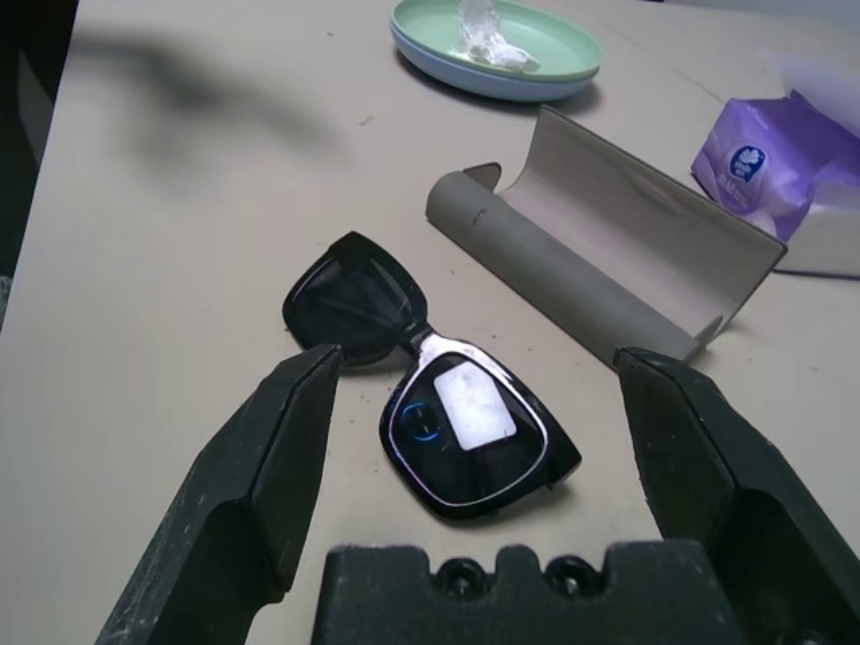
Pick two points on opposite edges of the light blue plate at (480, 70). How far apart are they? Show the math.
Actual size ≈ 14.8 cm
Edges: (397, 48), (570, 95)
Size in the image = √((570 − 397)² + (95 − 48)²) = 179 px
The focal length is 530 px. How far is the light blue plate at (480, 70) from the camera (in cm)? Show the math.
Depth = focal length × actual size ÷ size in the image = 530 × 14.8 ÷ 179 = 43.8 cm
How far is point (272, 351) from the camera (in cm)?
20.3
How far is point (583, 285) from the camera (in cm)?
23.4
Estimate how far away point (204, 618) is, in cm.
6.8
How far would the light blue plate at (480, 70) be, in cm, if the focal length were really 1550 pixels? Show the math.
Depth = focal length × actual size ÷ size in the image = 1550 × 14.8 ÷ 179 = 128.2 cm
